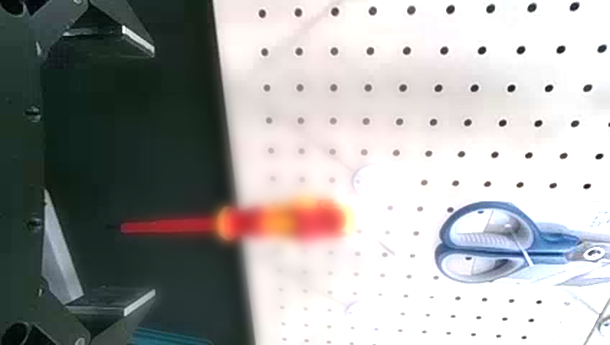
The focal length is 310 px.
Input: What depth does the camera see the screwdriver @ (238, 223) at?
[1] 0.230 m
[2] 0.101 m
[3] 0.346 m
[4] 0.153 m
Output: 1
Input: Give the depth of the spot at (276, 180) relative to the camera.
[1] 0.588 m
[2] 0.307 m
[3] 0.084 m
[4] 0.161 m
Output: 2
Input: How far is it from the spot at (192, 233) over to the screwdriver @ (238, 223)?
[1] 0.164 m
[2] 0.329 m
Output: 1
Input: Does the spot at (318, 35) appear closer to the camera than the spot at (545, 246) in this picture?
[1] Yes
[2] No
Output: 2
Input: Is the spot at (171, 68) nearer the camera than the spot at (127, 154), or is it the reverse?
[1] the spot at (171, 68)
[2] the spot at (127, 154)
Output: 1
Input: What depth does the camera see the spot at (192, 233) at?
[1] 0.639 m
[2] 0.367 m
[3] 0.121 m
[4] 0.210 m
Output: 2
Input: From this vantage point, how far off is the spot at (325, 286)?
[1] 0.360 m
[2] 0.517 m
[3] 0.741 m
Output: 1
